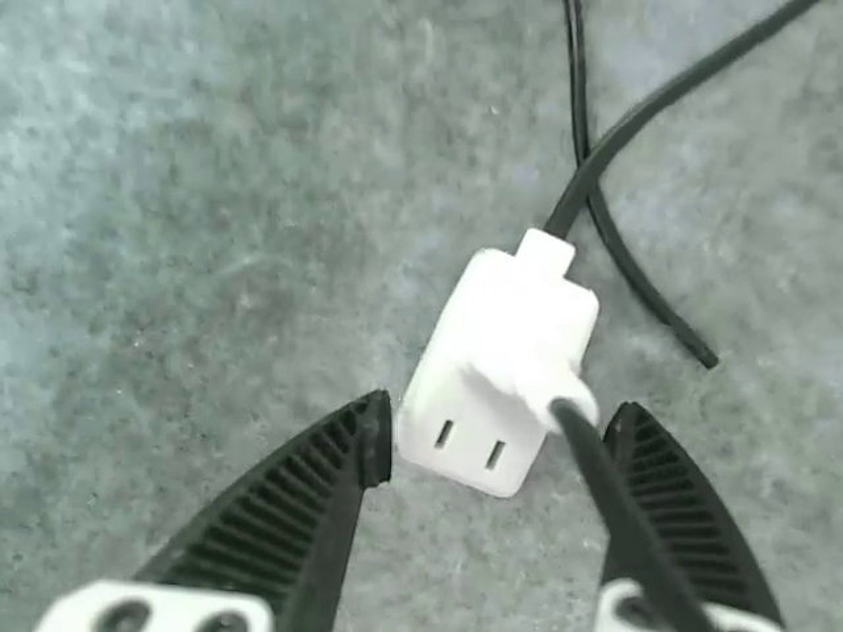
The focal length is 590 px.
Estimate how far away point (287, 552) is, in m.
0.086
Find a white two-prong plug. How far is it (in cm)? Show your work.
Location: (510, 339)
Edge pixels: (466, 484), (573, 248)
Size in the image = sqrt((573 - 466)^2 + (484 - 248)^2) = 259 px
Actual size: about 5.6 cm
Distance = focal length * actual size / size in the image = 590 * 5.6 / 259 = 12.8 cm
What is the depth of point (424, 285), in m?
0.142
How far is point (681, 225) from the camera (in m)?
0.139
